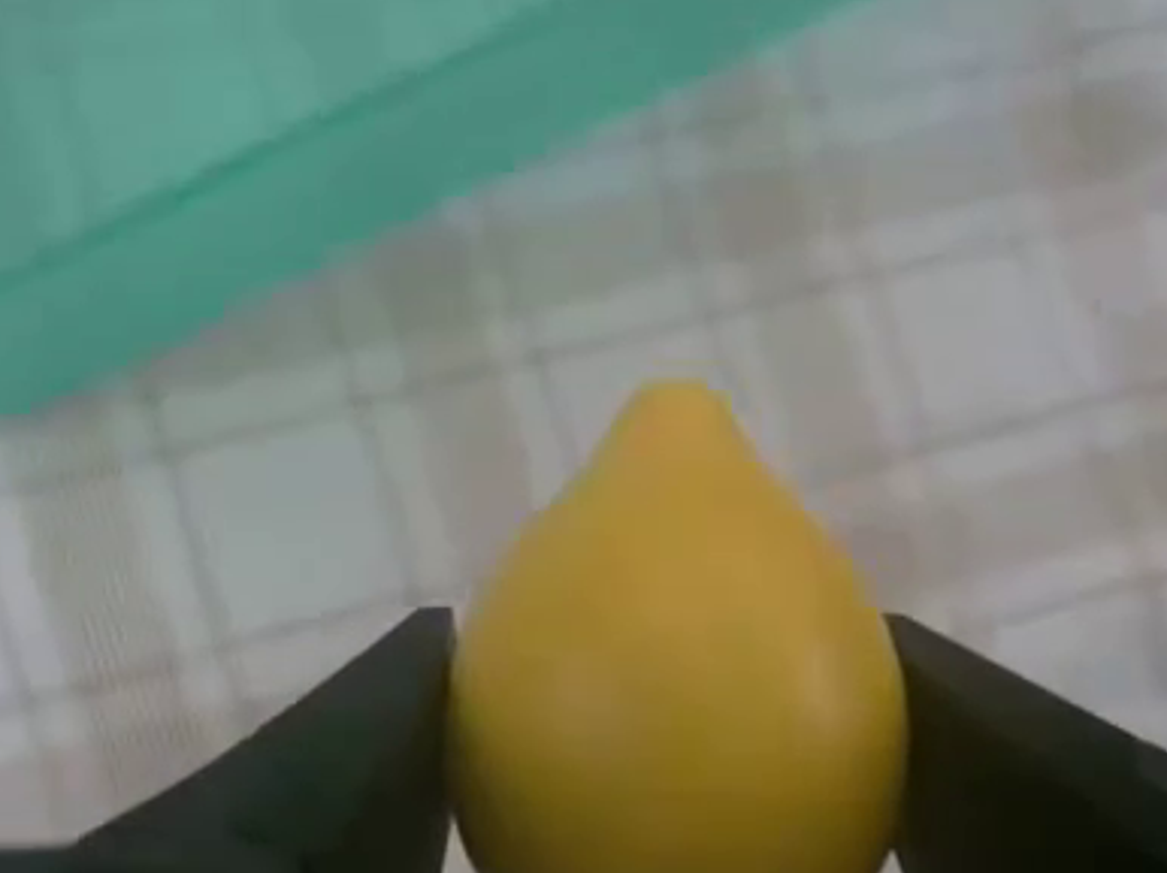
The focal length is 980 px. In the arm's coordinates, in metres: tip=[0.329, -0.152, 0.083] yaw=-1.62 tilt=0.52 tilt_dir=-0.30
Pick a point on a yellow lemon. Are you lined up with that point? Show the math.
Yellow lemon: at (675, 720)
Going straight down, the gripper lands at: (654, 678)
Offset right in the image ≈ -0.005 m (as if seen from straight overhead; perspective puts the point's pixel right of the landing spot)
Offset up in the image ≈ -0.002 m
Image right, in the arm's axes = (cos(yaw), sin(yaw)) = (cos(-1.62), sin(-1.62)) = (-0.049, -0.999)
Image up, in the arm's axes = (-sin(yaw), cos(yaw)) = (0.999, -0.049)
Move = offset right × image right + offset up × image up = -0.005 × (-0.049, -0.999) + (-0.002) × (0.999, -0.049) = (-0.002, 0.005) m
New position = tip + move = (0.329, -0.152) + (-0.002, 0.005) = (0.327, -0.147) m
Length of the move = √((-0.002)² + 0.005²) = 0.005 m
Lined up (within 0.02 m)? 0.005 < 0.02, so yes
